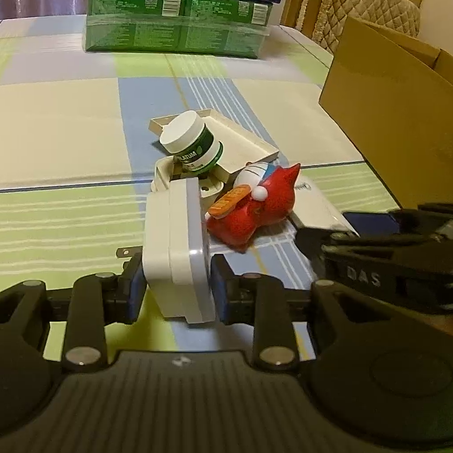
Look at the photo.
- the small white-capped green jar aperture needed (metres): 0.029
- the small white-capped green jar tip-to-tip length (metres): 0.043
